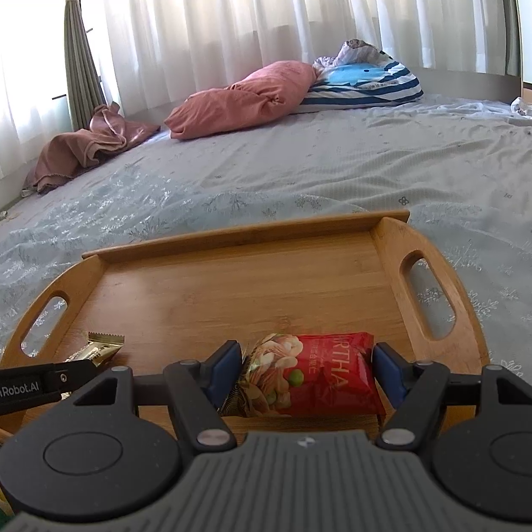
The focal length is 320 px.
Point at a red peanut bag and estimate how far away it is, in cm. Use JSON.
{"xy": [290, 374], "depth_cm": 12.4}
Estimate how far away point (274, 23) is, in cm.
116.7
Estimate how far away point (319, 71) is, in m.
1.127
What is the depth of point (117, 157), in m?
1.012
